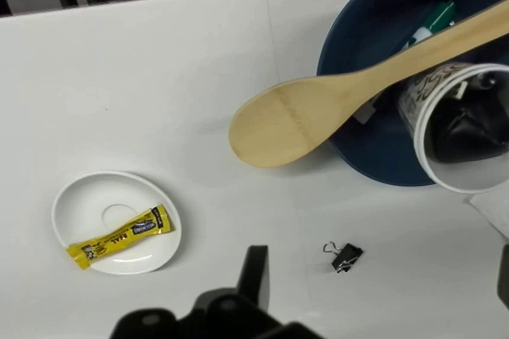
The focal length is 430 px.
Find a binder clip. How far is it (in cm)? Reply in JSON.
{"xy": [348, 253], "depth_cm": 48.4}
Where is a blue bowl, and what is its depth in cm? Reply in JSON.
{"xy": [382, 15], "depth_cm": 36.8}
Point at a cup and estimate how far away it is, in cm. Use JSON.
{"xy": [479, 175], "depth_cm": 32.2}
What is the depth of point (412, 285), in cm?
52.3
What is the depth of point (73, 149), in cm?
40.4
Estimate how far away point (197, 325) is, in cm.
11.4
